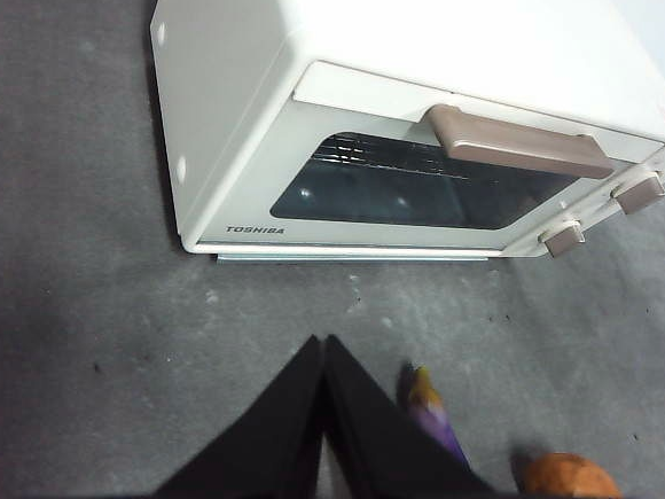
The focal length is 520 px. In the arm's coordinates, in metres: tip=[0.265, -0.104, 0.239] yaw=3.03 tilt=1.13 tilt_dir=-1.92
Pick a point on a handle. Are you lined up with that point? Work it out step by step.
Handle: pixel (474, 138)
Where the gripper would land if lowered vertically: below the image
Offset right in the image ≈ 0.090 m
Offset up in the image ≈ 0.143 m
Image right, in the arm's axes = (cos(yaw), sin(yaw)) = (cos(3.03), sin(3.03)) = (-0.994, 0.111)
Image up, in the arm's axes = (-sin(yaw), cos(yaw)) = (-0.111, -0.994)
Move = offset right × image right + offset up × image up = 0.090 × (-0.994, 0.111) + 0.143 × (-0.111, -0.994) = (-0.105, -0.132) m
Goal = tip + move = (0.265, -0.104) + (-0.105, -0.132) = (0.160, -0.236) m
Length of the move = √((-0.105)² + (-0.132)²) = 0.169 m
Lined up (within 0.02 m)? 0.169 ≥ 0.02, so no
